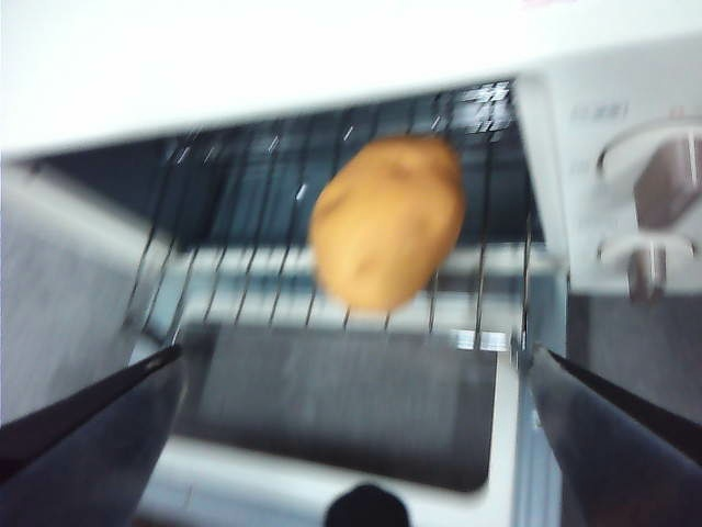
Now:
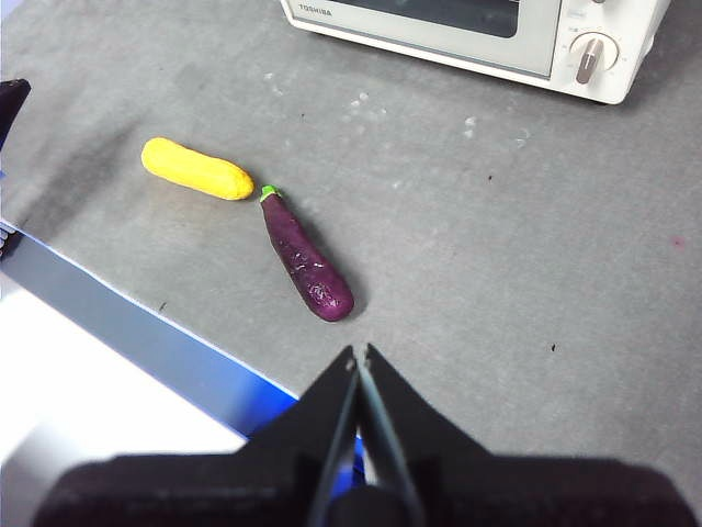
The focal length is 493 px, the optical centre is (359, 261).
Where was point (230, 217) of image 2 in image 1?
out of view
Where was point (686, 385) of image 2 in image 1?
out of view
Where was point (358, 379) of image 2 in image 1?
on the gripper
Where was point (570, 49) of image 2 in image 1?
[605, 257]
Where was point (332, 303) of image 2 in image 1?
out of view
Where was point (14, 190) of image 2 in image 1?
out of view
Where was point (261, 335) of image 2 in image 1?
out of view
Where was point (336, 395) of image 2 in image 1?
on the gripper
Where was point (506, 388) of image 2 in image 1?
out of view
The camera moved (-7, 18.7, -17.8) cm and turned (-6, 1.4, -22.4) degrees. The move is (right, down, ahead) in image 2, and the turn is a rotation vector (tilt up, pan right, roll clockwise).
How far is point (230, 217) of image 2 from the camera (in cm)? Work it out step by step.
Match in image 1: out of view, so can't triangulate
Depth by eye ≈ 49.3 cm
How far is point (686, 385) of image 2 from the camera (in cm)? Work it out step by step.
Match in image 1: out of view, so can't triangulate
Depth by eye ≈ 35.0 cm
